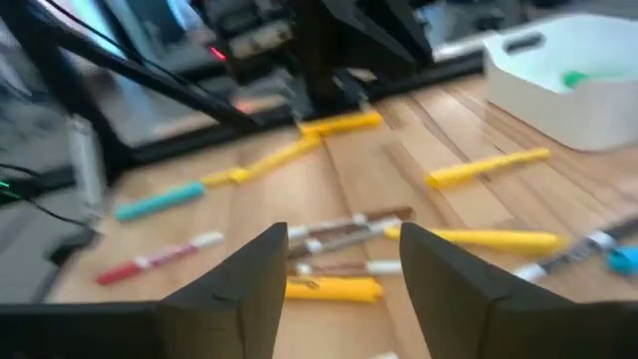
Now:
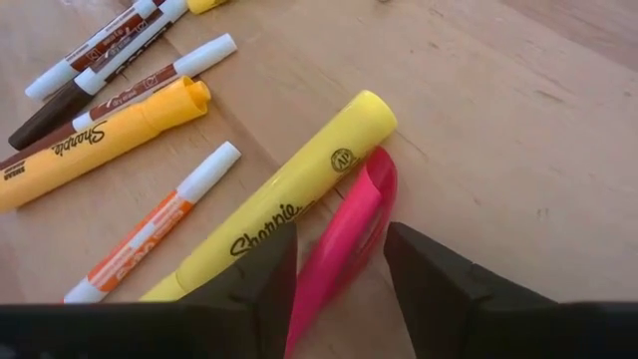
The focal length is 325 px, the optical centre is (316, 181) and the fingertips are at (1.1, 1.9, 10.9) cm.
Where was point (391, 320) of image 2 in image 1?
out of view
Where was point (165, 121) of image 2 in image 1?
[352, 295]
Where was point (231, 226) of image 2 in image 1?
out of view
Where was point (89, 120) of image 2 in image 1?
[310, 271]
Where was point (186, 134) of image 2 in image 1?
[359, 308]
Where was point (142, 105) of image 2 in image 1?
[344, 281]
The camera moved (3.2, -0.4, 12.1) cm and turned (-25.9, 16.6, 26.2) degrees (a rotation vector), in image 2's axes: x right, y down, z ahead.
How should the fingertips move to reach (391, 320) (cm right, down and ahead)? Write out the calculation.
In image 1: out of view, so can't triangulate
Depth ≈ 10.4 cm
Right of the camera = (x - centre x) · depth / focal length = (391 - 316) · 10.4 / 325 = 2.4 cm
Down from the camera = (y - centre y) · depth / focal length = (320 - 181) · 10.4 / 325 = 4.4 cm
From the fingertips = (right, down, depth) - fingertips = (2.4, 4.4, 10.4) - (1.1, 1.9, 10.9) = (1.3, 2.5, -0.5) cm
Would the fingertips close on that exact spot? no
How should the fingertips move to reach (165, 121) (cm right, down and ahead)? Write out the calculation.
In image 1: (352, 295)
Lens distortion: small
With the camera's turn undone = (352, 295) rotated by (25.9, -16.6, -26.2) degrees = (271, 142)
Disparity in x = 271 - 165 = 106 px
Pixels from centre = 271 - 316 = -45 px
Depth = (focal length · move right - pixels from centre · move ahead) / disparity = (325 · 3.2 - (-45) · 12.1) / 106 = (1040 - (-544.5)) / 106 = 1584.5 / 106 = 14.9 cm
Right of the camera = (x - centre x) · depth / focal length = (165 - 316) · 14.9 / 325 = -6.9 cm
Down from the camera = (y - centre y) · depth / focal length = (121 - 181) · 14.9 / 325 = -2.8 cm
From the fingertips = (right, down, depth) - fingertips = (-6.9, -2.8, 14.9) - (1.1, 1.9, 10.9) = (-8.0, -4.7, 4.0) cm
Would the fingertips close on that exact spot? no
